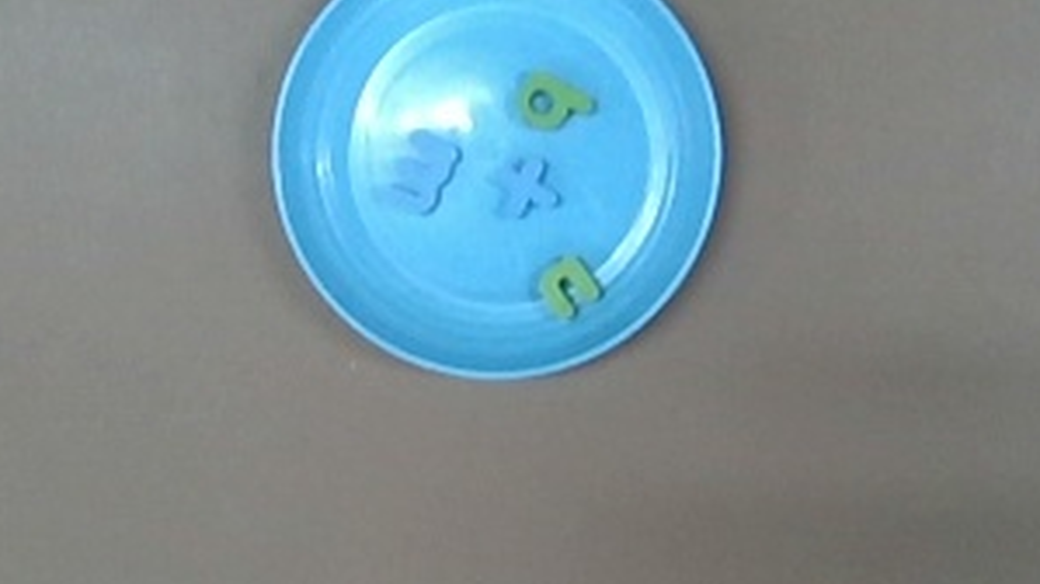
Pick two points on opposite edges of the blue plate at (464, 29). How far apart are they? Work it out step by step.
Actual span ≈ 20.2 cm
Edges: (273, 154), (725, 154)
Apparent span = 725 - 273 = 452 px
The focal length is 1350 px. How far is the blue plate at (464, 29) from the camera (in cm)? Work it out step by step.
Distance from the camera = focal length · actual span / apparent span = 1350 · 20.2 / 452 = 60.3 cm
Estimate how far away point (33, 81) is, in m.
0.622
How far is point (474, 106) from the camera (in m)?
0.614
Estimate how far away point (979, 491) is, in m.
0.635
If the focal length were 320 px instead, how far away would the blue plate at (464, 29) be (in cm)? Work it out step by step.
Distance from the camera = focal length · actual span / apparent span = 320 · 20.2 / 452 = 14.3 cm
